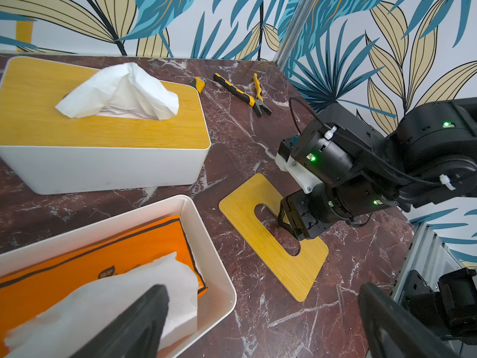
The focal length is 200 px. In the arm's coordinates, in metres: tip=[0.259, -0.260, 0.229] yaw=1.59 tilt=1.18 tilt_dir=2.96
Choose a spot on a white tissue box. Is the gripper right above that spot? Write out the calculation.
White tissue box: at (216, 302)
Going straight down, the gripper lands at: (197, 320)
Gap right in the picture ≈ 0.016 m
Gap up in the picture ≈ 0.016 m
Picture right, in the arm's axes = (cos(yaw), sin(yaw)) = (cos(1.59), sin(1.59)) = (-0.019, 1.000)
Picture up, in the arm's axes = (-sin(yaw), cos(yaw)) = (-1.000, -0.019)
Move = gap right * picture right + gap up * picture up = 0.016 * (-0.019, 1.000) + 0.016 * (-1.000, -0.019) = (-0.016, 0.016) m
Goal = tip + move = (0.259, -0.260) + (-0.016, 0.016) = (0.243, -0.244) m
Length of the move = sqrt((-0.016)^2 + 0.016^2) = 0.023 m
Lined up (within 0.02 m)? 0.023 >= 0.02, so no
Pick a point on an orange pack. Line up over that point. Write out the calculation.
Orange pack: at (95, 260)
Going straight down, the gripper lands at: (197, 320)
Gap right in the picture ≈ -0.102 m
Gap up in the picture ≈ 0.039 m
Picture right, in the arm's axes = (cos(yaw), sin(yaw)) = (cos(1.59), sin(1.59)) = (-0.019, 1.000)
Picture up, in the arm's axes = (-sin(yaw), cos(yaw)) = (-1.000, -0.019)
Move = gap right * picture right + gap up * picture up = -0.102 * (-0.019, 1.000) + 0.039 * (-1.000, -0.019) = (-0.037, -0.103) m
Goal = tip + move = (0.259, -0.260) + (-0.037, -0.103) = (0.222, -0.363) m
Length of the move = sqrt((-0.037)^2 + (-0.103)^2) = 0.109 m
Lined up already (within 0.02 m)? 0.109 >= 0.02, so no
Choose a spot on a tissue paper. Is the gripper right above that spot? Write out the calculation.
Tissue paper: at (121, 92)
Going straight down, the gripper lands at: (197, 320)
Gap right in the picture ≈ -0.135 m
Gap up in the picture ≈ 0.190 m
Picture right, in the arm's axes = (cos(yaw), sin(yaw)) = (cos(1.59), sin(1.59)) = (-0.019, 1.000)
Picture up, in the arm's axes = (-sin(yaw), cos(yaw)) = (-1.000, -0.019)
Move = gap right * picture right + gap up * picture up = -0.135 * (-0.019, 1.000) + 0.190 * (-1.000, -0.019) = (-0.187, -0.139) m
Goal = tip + move = (0.259, -0.260) + (-0.187, -0.139) = (0.072, -0.399) m
Length of the move = sqrt((-0.187)^2 + (-0.139)^2) = 0.233 m
Lined up (within 0.02 m)? 0.233 >= 0.02, so no
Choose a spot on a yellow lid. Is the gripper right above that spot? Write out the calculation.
Yellow lid: at (25, 120)
Going straight down, the gripper lands at: (197, 320)
Gap right in the picture ≈ -0.207 m
Gap up in the picture ≈ 0.150 m
Picture right, in the arm's axes = (cos(yaw), sin(yaw)) = (cos(1.59), sin(1.59)) = (-0.019, 1.000)
Picture up, in the arm's axes = (-sin(yaw), cos(yaw)) = (-1.000, -0.019)
Move = gap right * picture right + gap up * picture up = -0.207 * (-0.019, 1.000) + 0.150 * (-1.000, -0.019) = (-0.146, -0.210) m
Goal = tip + move = (0.259, -0.260) + (-0.146, -0.210) = (0.113, -0.470) m
Length of the move = sqrt((-0.146)^2 + (-0.210)^2) = 0.256 m
Lined up (within 0.02 m)? 0.256 >= 0.02, so no
